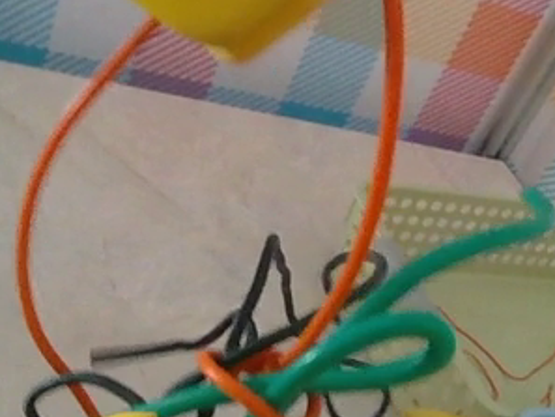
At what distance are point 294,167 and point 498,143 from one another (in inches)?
13.73

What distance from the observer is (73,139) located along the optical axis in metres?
0.603

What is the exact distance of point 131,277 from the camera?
0.501 meters

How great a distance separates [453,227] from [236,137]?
221mm

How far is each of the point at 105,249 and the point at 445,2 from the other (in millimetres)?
490

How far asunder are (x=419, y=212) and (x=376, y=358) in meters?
0.130

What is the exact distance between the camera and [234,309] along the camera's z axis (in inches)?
20.26

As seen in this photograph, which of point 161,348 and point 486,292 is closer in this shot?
point 161,348

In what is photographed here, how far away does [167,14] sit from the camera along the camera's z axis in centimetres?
7.6

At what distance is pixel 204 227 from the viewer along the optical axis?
57.5 centimetres

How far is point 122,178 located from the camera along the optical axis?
0.585m

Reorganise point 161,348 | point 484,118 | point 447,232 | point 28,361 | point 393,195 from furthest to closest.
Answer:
point 484,118 → point 447,232 → point 393,195 → point 161,348 → point 28,361

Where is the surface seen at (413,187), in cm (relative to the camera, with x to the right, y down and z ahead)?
(10.5, -1.6, 56.5)

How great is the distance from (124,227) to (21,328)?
124 mm

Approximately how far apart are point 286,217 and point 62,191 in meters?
0.187

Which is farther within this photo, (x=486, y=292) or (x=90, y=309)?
(x=486, y=292)

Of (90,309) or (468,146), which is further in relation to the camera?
(468,146)

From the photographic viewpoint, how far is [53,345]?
431mm

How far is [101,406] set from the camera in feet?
1.359

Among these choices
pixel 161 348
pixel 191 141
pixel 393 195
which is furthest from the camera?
pixel 191 141

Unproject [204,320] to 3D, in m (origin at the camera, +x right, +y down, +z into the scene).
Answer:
(-0.049, 0.075, 0.496)

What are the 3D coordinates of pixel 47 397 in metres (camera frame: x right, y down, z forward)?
(-0.126, 0.103, 0.405)

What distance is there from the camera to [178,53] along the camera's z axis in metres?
0.764
